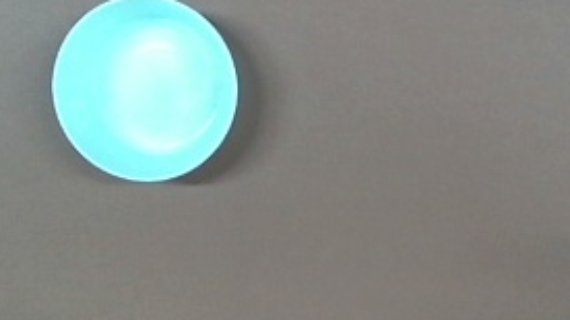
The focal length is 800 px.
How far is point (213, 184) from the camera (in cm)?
56.4
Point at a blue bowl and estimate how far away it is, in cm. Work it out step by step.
Position in the image: (145, 85)
Endpoints: (78, 22), (210, 153)
Span in pixels = sqrt((210 - 78)**2 + (153 - 22)**2) = 186 px
Real span ~ 12.0 cm
Depth = focal length * real span / span in pixels = 800 * 12.0 / 186 = 51.6 cm
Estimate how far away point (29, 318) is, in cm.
57.7
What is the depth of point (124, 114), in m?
0.555
